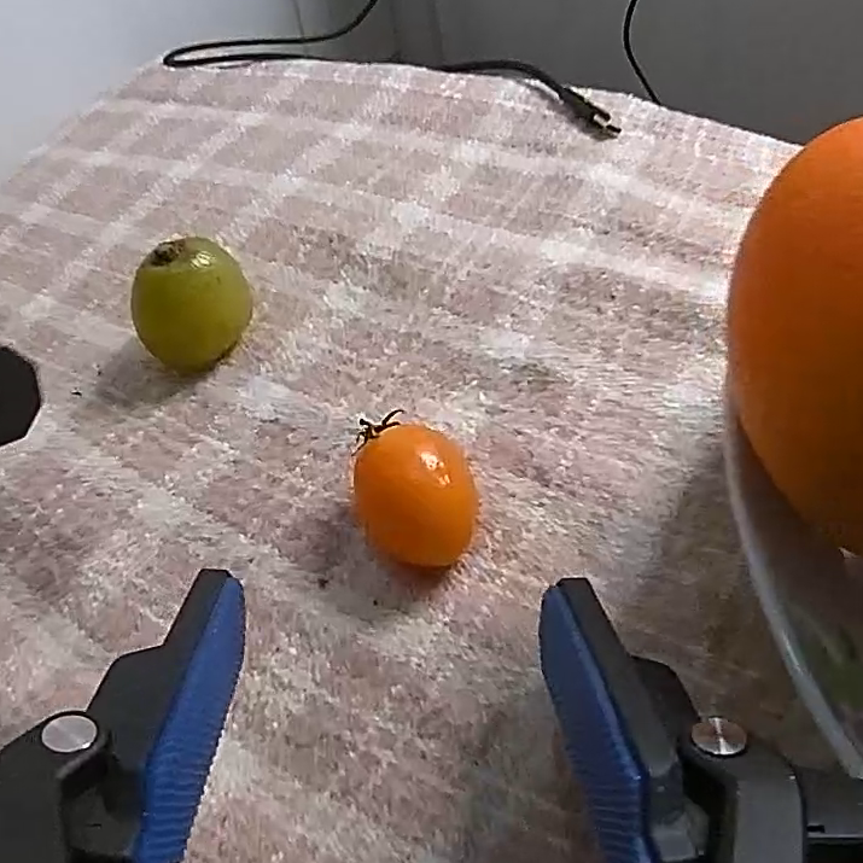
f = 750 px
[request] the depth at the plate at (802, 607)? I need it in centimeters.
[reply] About 10cm.
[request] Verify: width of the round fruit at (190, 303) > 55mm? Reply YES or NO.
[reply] NO.
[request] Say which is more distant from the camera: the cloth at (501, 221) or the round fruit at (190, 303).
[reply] The cloth.
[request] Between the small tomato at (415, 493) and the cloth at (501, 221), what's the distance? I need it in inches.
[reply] About 4in.
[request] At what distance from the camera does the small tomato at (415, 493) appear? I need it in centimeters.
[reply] About 14cm.
